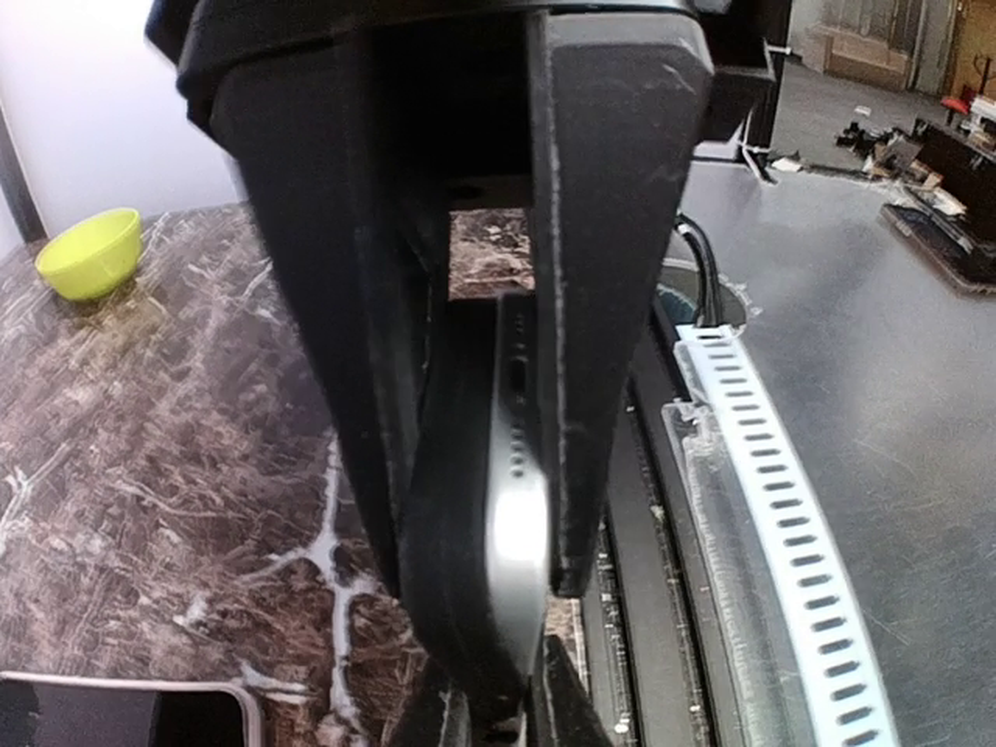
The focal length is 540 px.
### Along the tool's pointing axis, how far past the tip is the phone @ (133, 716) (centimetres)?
1.8

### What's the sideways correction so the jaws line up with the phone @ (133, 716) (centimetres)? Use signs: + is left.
14.2

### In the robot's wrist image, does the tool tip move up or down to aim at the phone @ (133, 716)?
down

